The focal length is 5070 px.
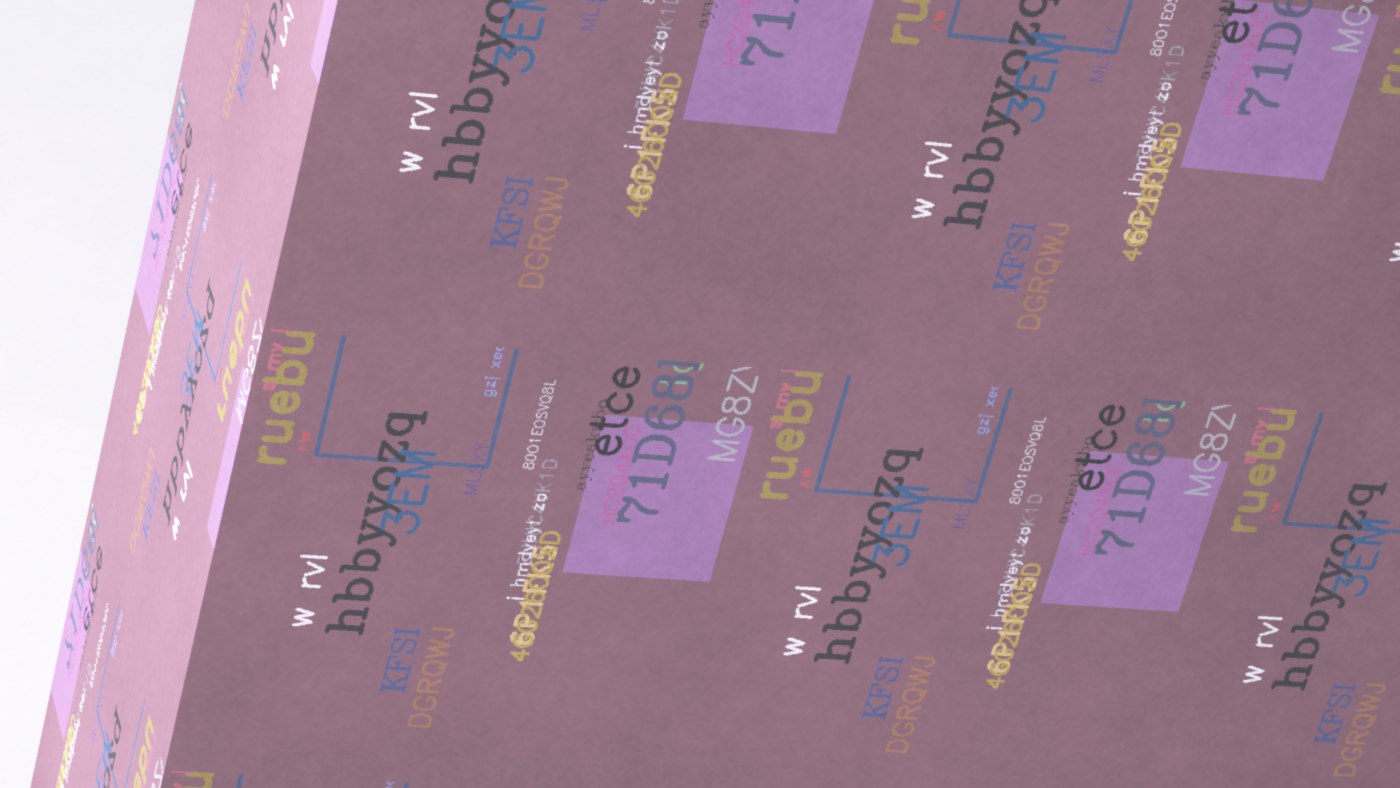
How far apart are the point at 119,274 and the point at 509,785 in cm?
26.6

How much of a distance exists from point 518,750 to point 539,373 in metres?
0.05

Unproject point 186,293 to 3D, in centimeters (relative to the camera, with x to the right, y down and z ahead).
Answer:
(-6.2, -1.2, 61.6)

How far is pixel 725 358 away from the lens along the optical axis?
1.959ft

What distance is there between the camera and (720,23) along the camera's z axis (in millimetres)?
572

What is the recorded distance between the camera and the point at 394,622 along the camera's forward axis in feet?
1.99

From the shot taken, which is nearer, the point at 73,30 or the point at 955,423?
the point at 955,423

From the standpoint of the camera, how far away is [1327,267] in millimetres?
612

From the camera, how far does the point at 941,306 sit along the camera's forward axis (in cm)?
60.1

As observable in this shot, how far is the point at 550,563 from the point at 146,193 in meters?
0.30

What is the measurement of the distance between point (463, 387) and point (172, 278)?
0.05 meters

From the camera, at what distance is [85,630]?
656mm

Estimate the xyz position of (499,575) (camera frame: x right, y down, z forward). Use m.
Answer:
(-0.024, 0.022, 0.606)

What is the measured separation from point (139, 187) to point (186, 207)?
0.28m

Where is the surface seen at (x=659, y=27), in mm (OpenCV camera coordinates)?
(-5, -41, 571)

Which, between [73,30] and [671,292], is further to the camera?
[73,30]

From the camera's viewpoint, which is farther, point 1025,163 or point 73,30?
point 73,30

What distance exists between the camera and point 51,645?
2.515 feet

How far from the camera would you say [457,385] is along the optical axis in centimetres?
59.0

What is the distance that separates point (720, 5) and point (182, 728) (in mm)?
111

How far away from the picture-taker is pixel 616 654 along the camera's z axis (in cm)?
61.7
